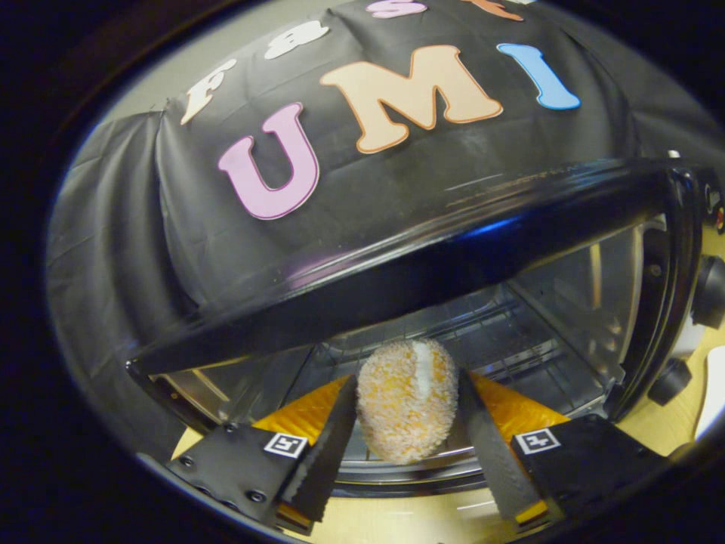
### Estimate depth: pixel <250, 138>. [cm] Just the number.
51.0

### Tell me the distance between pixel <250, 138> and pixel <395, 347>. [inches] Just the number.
26.5

